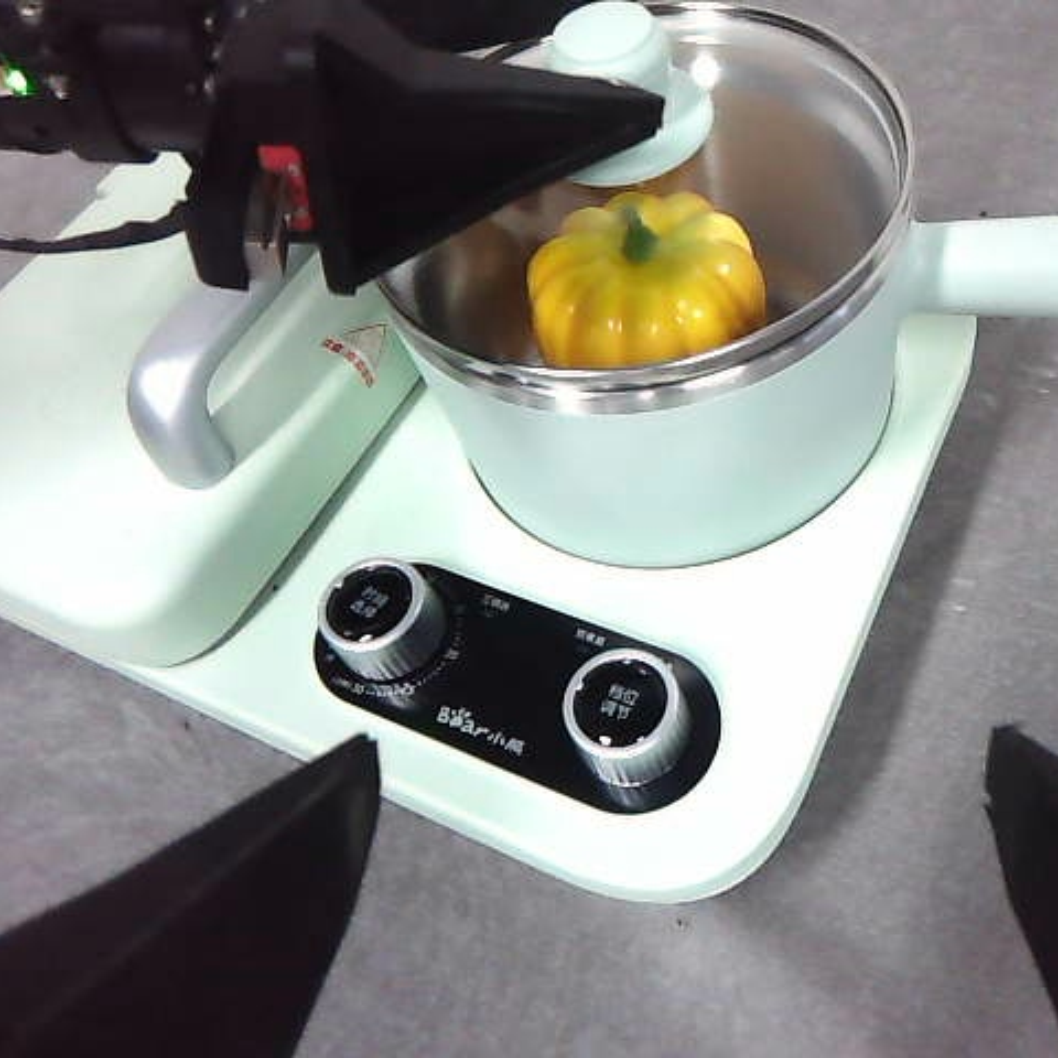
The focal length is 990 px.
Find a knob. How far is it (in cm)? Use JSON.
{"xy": [618, 45], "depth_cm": 24.7}
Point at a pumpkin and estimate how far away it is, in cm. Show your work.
Location: (644, 276)
Edges: (531, 306), (753, 250)
Span in the image = sqrt((753 - 531)^2 + (306 - 250)^2) = 229 px
True span ≈ 7.5 cm
Distance = focal length * true span / span in the image = 990 * 7.5 / 229 = 32.4 cm
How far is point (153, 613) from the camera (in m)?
0.30
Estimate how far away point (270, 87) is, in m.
0.21
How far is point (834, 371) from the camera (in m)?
0.27
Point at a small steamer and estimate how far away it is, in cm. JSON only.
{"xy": [706, 463], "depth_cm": 27.1}
